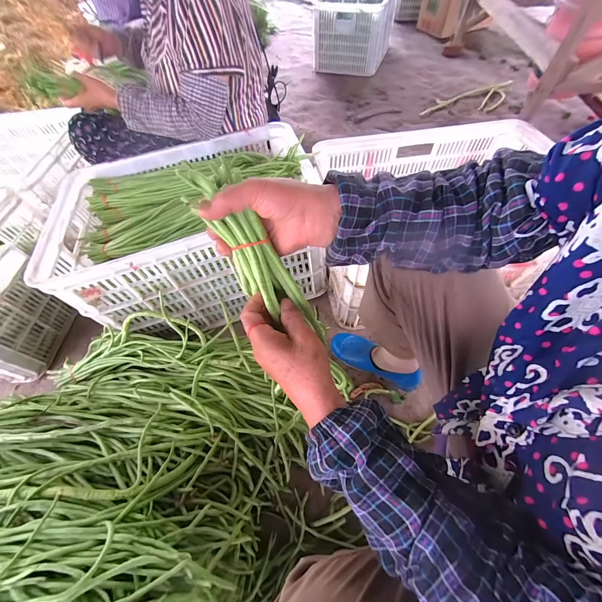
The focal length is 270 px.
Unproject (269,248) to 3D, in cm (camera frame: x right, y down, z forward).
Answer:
(-3.2, -5.4, 28.0)

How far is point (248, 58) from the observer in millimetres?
670

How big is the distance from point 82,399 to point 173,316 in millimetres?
250

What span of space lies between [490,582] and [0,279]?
99.7 centimetres

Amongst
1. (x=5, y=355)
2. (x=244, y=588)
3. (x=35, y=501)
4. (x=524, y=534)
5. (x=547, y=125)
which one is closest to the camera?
(x=524, y=534)

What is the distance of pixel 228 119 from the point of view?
0.734 m

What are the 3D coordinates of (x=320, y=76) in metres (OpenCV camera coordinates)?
(0.131, -1.541, 1.844)

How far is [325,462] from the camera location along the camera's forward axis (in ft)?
0.730

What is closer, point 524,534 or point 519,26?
point 524,534

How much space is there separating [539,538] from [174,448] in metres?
0.516

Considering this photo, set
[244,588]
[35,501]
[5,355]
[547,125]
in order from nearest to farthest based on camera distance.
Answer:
1. [35,501]
2. [244,588]
3. [5,355]
4. [547,125]

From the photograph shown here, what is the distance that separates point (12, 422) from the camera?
49.9 centimetres

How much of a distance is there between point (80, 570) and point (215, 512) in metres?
0.172

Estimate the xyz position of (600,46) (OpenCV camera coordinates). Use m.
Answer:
(1.255, -1.069, 1.131)

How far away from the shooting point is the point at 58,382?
2.169ft

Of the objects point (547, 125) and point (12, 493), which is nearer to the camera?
point (12, 493)

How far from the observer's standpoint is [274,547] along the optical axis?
20.27 inches

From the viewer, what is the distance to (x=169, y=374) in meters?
0.653

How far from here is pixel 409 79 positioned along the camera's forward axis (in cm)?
177.4

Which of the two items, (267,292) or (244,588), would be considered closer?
(267,292)

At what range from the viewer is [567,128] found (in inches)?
50.45

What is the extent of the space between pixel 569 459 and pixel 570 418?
28 mm

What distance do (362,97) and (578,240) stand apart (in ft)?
6.234
